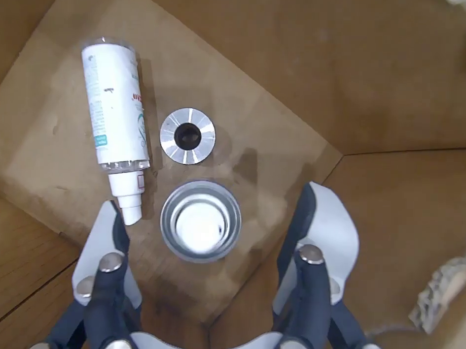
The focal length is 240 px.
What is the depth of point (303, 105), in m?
0.192
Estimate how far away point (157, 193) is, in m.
0.221
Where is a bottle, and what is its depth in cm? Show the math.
Pixel: (109, 63)
Endpoints: (92, 134), (144, 127)
Apparent size = √((144 - 92)² + (134 - 127)²) = 52 px
Actual size ≈ 3.8 cm
Depth = focal length × actual size / apparent size = 240 × 3.8 / 52 = 17.5 cm
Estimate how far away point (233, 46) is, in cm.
18.4
